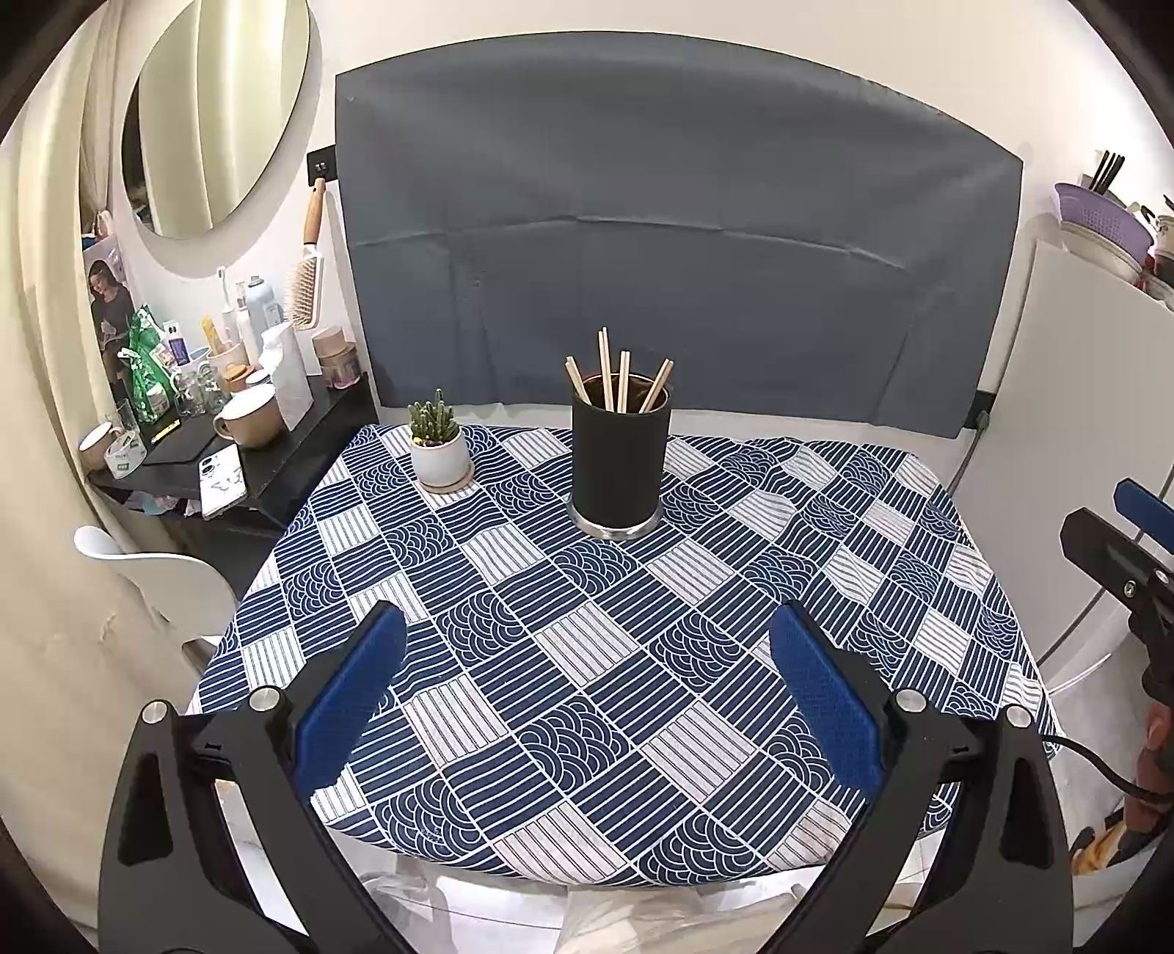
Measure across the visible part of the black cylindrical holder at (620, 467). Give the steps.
Physical size ≈ 9.6 cm
Edge pixels: (573, 455), (663, 458)
Apparent size = √((663 − 573)² + (458 − 455)²) = 90 px
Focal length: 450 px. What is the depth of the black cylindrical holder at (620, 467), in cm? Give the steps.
Depth = focal length × physical size ÷ apparent size = 450 × 9.6 ÷ 90 = 48.0 cm
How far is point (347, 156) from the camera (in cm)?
48.6
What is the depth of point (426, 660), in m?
0.379
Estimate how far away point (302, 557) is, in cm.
46.8
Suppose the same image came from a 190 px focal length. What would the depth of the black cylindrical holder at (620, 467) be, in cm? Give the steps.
Depth = focal length × physical size ÷ apparent size = 190 × 9.6 ÷ 90 = 20.3 cm
